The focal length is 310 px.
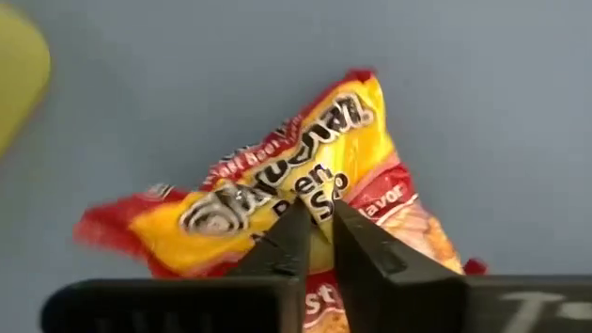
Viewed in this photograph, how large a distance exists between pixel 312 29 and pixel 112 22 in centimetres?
9.1

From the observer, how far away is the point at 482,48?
144mm

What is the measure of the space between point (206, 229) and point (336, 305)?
5.1 cm

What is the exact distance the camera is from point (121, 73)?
0.141 m

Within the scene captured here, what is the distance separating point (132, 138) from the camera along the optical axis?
0.475 ft

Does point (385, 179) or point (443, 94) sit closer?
point (385, 179)

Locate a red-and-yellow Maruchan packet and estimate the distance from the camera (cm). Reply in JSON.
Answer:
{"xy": [270, 184], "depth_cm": 10.8}

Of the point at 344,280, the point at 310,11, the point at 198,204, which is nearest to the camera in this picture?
the point at 344,280

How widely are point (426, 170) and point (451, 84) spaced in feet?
0.140

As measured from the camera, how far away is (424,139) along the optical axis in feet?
0.485

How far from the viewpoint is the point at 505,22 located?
0.142 m

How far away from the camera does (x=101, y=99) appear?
5.60 inches

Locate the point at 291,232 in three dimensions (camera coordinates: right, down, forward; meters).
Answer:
(-0.001, 0.017, 0.079)

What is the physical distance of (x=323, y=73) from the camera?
0.143 m

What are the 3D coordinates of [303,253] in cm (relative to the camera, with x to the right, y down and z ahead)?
(0.2, 2.0, 7.1)

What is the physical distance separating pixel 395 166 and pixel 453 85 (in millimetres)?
60

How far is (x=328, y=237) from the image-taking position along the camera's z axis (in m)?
0.101

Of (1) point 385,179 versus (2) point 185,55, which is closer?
(1) point 385,179
